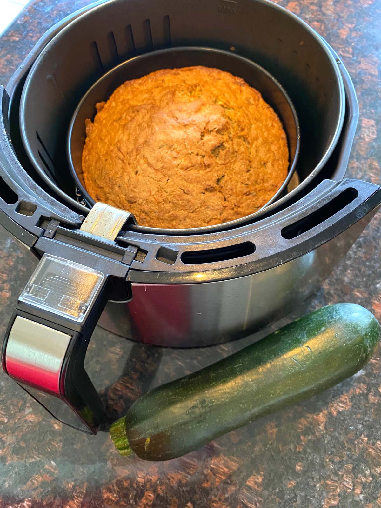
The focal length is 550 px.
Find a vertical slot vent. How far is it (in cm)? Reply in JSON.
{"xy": [48, 168], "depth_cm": 41.9}
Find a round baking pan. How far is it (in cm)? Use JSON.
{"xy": [182, 61], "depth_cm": 48.9}
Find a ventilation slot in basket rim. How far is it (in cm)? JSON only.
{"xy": [320, 214], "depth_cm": 34.5}
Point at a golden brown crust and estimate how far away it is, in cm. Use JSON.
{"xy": [184, 149], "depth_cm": 44.3}
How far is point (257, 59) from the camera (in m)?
0.47
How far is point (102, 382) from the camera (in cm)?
41.1
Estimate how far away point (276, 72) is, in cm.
46.6
